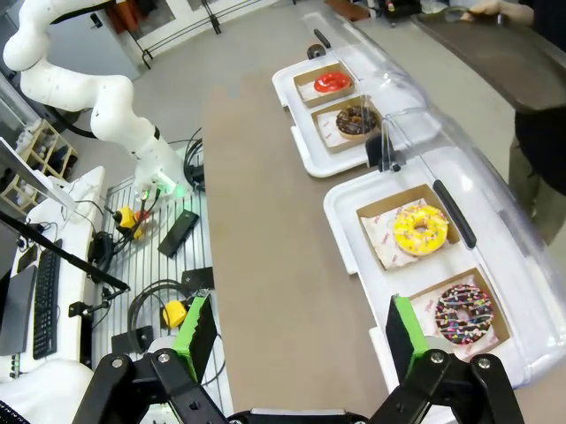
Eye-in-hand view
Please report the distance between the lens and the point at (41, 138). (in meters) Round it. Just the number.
2.68
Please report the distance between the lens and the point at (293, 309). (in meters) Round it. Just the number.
0.54
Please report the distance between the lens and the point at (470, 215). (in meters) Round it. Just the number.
0.52
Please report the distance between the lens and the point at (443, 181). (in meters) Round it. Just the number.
0.57
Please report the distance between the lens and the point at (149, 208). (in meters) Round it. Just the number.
0.96
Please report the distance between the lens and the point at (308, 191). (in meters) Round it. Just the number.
0.66
